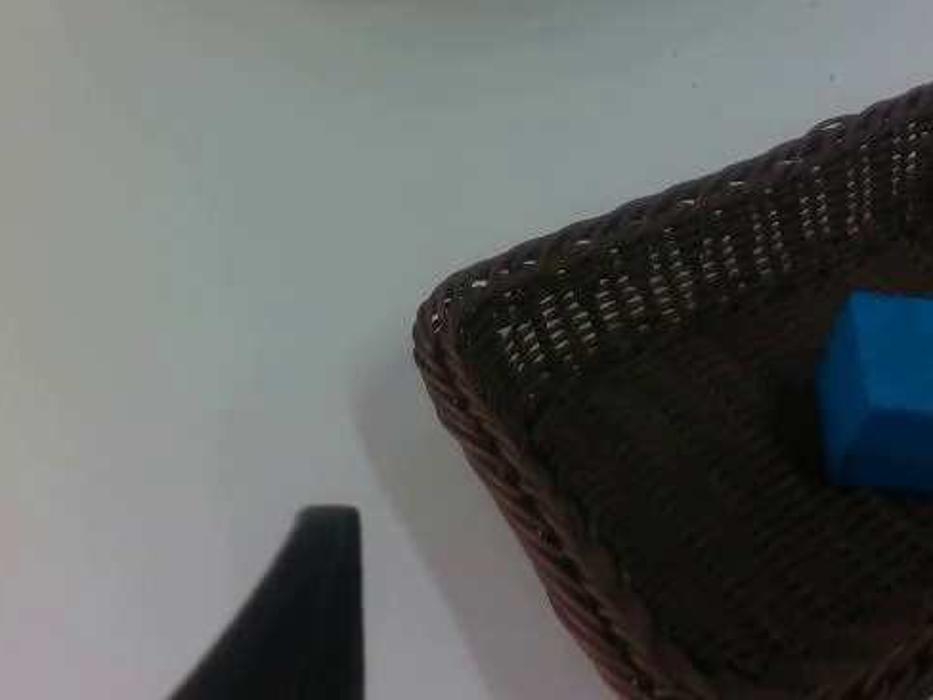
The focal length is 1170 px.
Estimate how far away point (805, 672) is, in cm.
37.6
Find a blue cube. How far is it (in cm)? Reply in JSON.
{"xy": [907, 383], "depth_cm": 39.8}
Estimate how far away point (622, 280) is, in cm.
45.8
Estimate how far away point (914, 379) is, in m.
0.399
